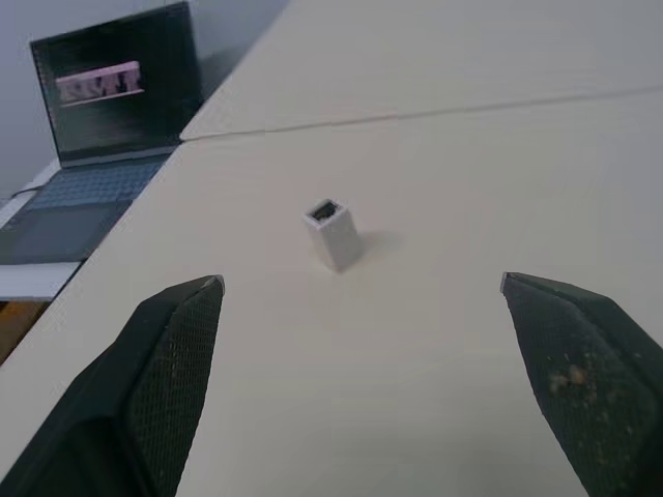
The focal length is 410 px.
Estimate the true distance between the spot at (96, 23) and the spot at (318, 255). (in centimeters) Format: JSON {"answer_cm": 86.2}
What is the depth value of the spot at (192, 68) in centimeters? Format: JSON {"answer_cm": 73.5}
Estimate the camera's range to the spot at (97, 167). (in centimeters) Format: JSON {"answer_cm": 87.9}
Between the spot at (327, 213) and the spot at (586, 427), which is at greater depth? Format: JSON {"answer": "spot at (327, 213)"}
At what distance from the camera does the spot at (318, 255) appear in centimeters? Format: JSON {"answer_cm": 22.9}
